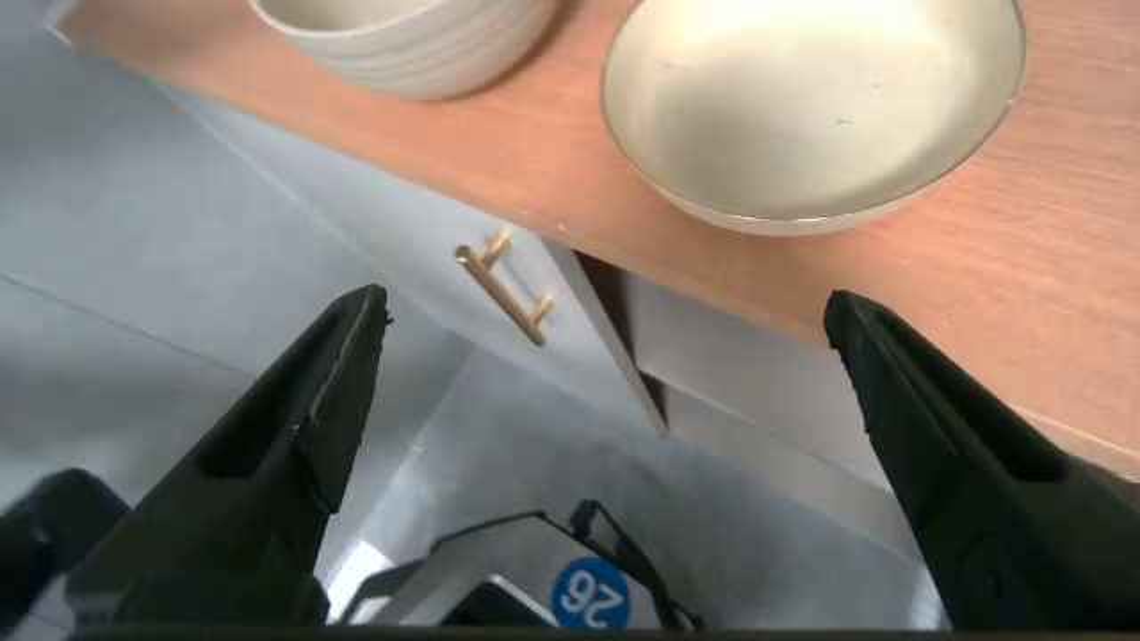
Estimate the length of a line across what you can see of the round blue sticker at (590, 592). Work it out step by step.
True size: about 8.9 cm
Endpoints: (553, 592), (627, 592)
Size in the image = 627 - 553 = 74 px
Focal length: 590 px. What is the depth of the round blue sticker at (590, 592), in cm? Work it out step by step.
Depth = focal length * true size / size in the image = 590 * 8.9 / 74 = 71.0 cm
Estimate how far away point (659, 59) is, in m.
0.253
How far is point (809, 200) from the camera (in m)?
0.216
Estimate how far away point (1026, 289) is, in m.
0.185
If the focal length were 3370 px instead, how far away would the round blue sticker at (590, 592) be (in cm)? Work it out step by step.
Depth = focal length * true size / size in the image = 3370 * 8.9 / 74 = 405.3 cm
